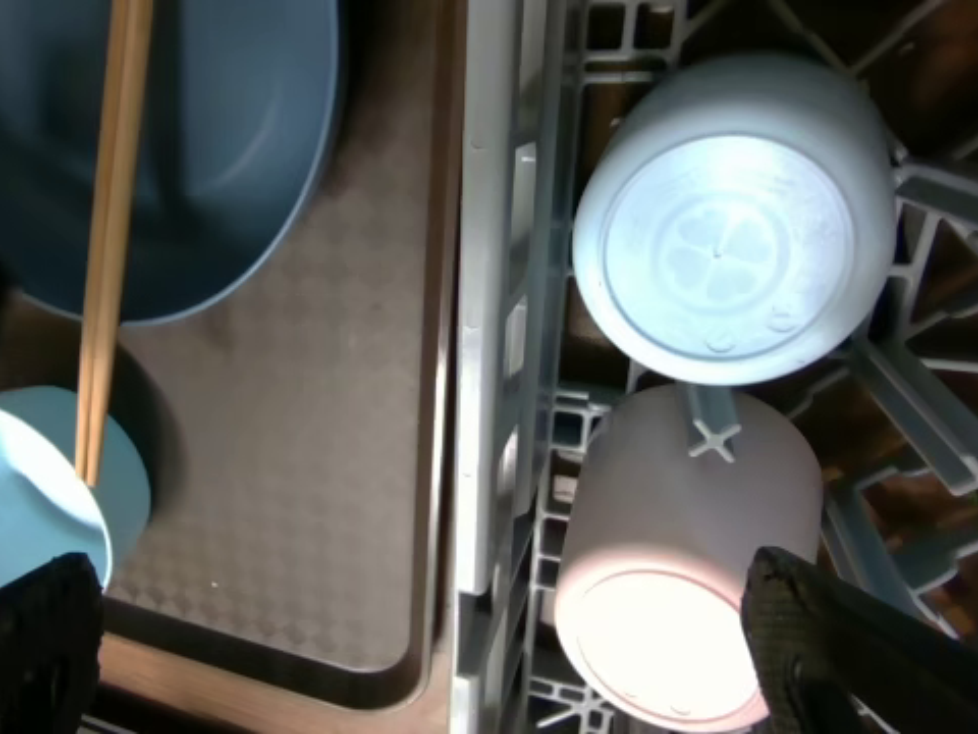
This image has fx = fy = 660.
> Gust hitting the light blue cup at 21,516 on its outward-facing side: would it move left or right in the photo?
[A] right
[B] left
A
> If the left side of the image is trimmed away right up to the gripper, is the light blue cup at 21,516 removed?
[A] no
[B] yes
B
